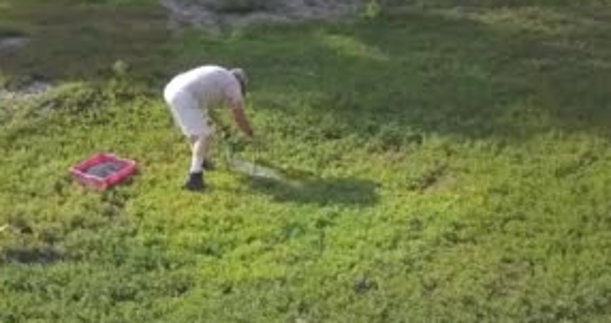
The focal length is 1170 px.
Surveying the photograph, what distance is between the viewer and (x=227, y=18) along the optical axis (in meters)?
14.7

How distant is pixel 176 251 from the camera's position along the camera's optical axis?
8419 millimetres

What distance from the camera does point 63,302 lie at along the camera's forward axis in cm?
768

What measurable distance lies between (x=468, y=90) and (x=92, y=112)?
3.74 metres

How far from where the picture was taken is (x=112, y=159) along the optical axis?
986 centimetres

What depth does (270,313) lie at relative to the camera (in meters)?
7.59

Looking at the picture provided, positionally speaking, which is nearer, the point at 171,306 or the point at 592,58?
the point at 171,306

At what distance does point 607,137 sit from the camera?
10.5 meters

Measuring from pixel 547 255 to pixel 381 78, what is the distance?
410 centimetres

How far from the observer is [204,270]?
817cm

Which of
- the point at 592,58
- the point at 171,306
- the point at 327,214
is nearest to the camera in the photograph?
the point at 171,306

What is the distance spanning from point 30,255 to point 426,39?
6.51m

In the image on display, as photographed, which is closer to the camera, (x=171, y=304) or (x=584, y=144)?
(x=171, y=304)

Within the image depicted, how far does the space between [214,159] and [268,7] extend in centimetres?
545

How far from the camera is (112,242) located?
851 centimetres

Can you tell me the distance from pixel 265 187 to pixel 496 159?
2.05 metres

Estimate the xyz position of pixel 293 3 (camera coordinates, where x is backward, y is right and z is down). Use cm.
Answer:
(-1541, -16, -210)

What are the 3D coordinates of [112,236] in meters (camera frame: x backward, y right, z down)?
(-8.61, -1.43, 0.56)

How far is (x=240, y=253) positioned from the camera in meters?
8.39

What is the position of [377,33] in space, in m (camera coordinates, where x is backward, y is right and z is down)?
(-13.87, 0.85, -1.52)

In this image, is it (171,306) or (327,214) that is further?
(327,214)

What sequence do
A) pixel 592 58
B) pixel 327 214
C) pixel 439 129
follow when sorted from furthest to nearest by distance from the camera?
1. pixel 592 58
2. pixel 439 129
3. pixel 327 214

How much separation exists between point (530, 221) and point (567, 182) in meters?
0.86
